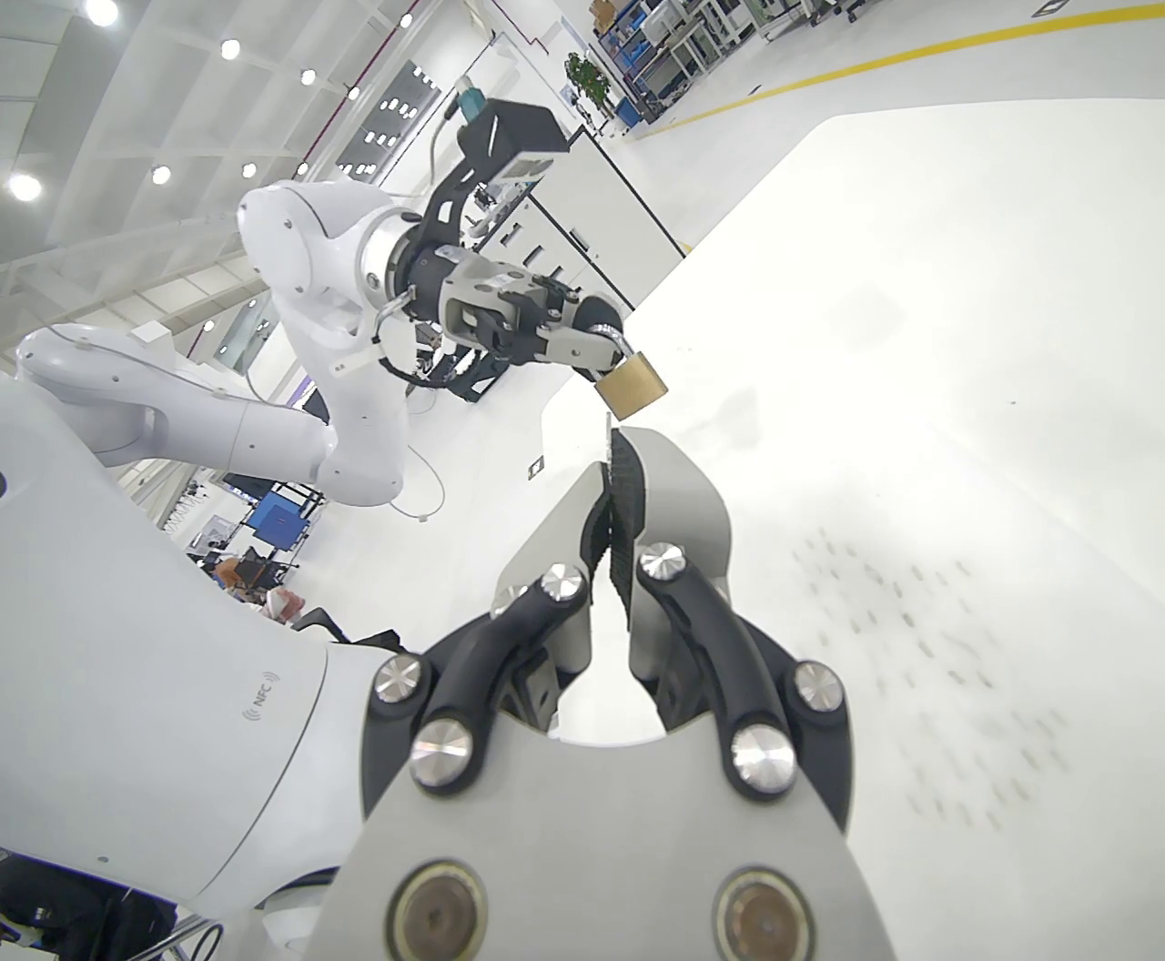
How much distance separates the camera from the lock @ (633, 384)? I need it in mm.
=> about 285 mm
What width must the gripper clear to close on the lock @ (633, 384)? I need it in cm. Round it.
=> about 4 cm
